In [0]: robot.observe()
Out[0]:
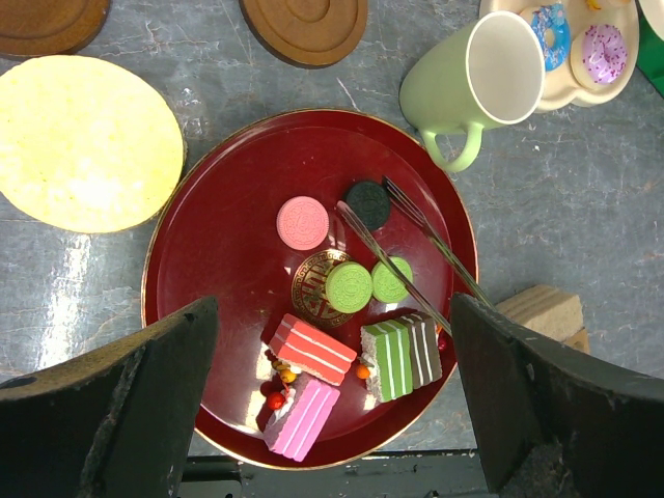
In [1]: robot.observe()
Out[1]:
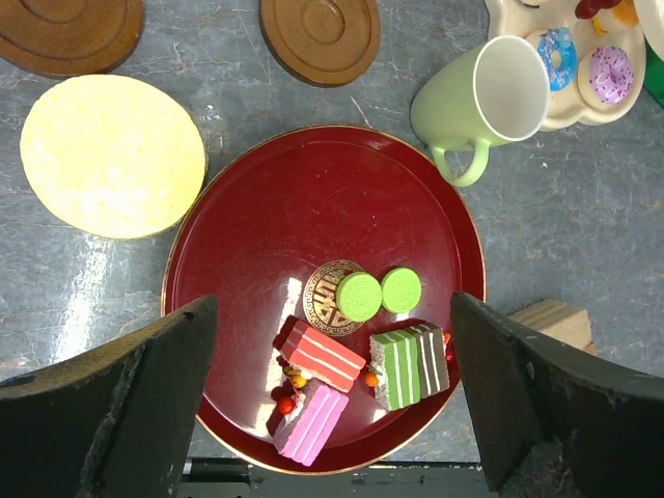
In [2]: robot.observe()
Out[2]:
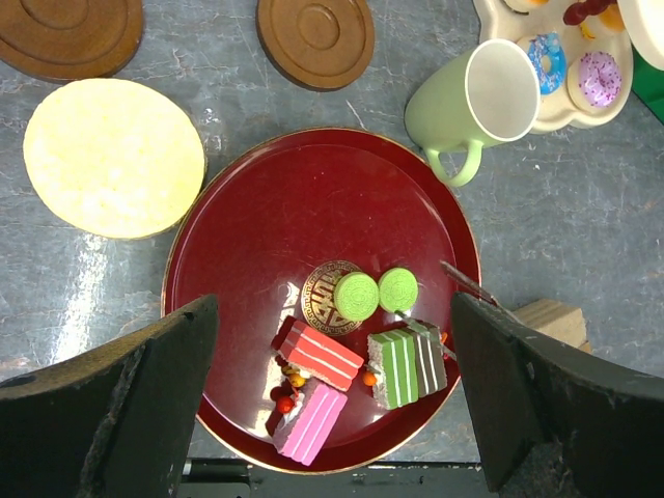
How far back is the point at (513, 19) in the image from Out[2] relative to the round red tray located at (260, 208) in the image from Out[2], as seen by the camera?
10.7 cm
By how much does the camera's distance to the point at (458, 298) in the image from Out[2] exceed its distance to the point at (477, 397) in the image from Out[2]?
2.2 cm
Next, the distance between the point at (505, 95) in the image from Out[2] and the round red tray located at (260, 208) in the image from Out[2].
23.7 cm
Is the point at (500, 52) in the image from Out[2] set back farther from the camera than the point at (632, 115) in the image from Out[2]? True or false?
false
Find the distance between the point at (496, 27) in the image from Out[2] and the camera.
43.3 cm
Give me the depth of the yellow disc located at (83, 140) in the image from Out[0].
24.1 cm
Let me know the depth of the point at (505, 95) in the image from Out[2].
35.8 cm
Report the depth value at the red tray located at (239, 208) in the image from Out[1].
33.1 cm
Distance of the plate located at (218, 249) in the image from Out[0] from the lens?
31.7 cm
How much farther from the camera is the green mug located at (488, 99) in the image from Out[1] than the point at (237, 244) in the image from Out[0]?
5.1 cm
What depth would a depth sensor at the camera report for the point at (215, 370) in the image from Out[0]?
32.3 cm
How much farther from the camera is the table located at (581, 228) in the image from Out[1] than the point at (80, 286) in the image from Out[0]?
22.5 cm
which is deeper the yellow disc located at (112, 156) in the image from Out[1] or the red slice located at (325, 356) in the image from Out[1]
the red slice
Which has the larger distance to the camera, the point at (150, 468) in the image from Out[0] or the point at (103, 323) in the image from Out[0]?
the point at (103, 323) in the image from Out[0]
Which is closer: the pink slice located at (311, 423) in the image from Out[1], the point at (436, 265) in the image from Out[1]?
the pink slice located at (311, 423) in the image from Out[1]
